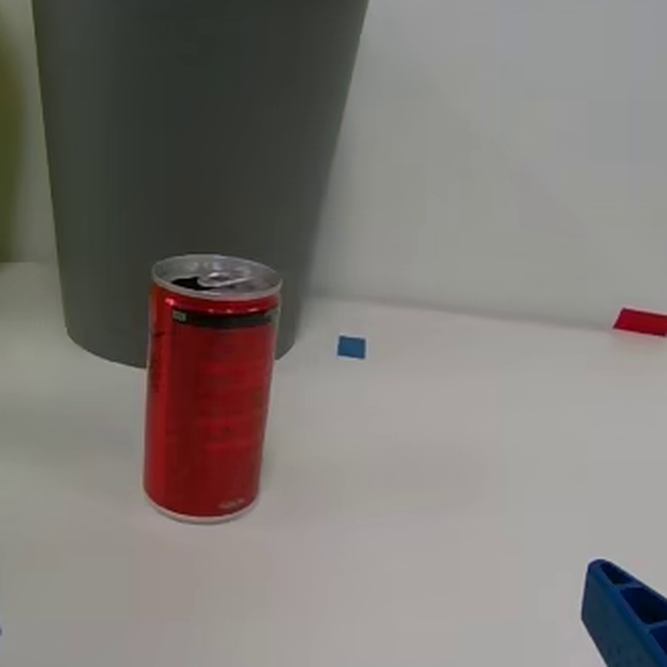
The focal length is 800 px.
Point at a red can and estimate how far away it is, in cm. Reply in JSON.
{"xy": [212, 340], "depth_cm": 30.6}
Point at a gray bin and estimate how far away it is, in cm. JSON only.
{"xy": [161, 104], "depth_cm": 40.9}
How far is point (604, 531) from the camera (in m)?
0.375
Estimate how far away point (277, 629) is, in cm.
29.1
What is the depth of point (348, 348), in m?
0.551
